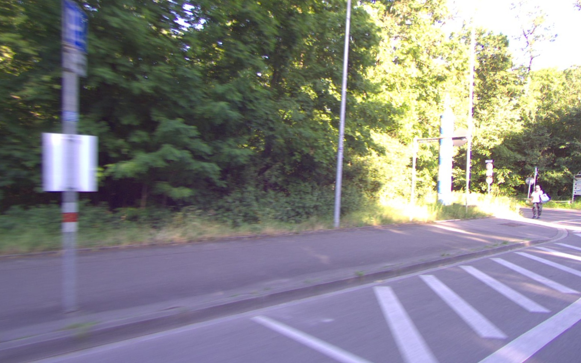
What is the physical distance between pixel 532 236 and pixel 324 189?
706 centimetres

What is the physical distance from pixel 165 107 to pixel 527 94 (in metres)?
42.7

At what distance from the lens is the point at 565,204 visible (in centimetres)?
2833

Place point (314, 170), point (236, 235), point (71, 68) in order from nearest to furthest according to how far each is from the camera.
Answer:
point (71, 68) < point (236, 235) < point (314, 170)

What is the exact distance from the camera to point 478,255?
856 centimetres

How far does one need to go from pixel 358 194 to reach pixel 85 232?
10233 millimetres

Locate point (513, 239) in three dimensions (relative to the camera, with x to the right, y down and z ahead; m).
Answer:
(6.25, 1.57, 10.38)

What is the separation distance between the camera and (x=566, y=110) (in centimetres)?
3174

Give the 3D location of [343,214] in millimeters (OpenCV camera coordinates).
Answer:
(1897, 1155, 13386)

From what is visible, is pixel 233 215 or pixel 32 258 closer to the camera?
pixel 32 258

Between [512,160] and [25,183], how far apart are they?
33798mm

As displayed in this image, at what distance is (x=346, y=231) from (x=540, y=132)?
2859 centimetres

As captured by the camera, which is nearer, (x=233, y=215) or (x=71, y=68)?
(x=71, y=68)

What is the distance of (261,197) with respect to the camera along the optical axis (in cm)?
1126

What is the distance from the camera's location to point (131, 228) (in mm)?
8677

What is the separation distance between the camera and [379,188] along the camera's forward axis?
52.7ft

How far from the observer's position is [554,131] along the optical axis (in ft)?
116

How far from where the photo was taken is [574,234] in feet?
40.5

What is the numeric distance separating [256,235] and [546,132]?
108 feet

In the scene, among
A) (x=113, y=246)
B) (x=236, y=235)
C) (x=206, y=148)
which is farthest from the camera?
(x=206, y=148)

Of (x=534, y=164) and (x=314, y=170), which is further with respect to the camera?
(x=534, y=164)

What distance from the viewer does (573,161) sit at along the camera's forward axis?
31818mm

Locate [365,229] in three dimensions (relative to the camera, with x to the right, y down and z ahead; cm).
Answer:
(224, 138, 1112)
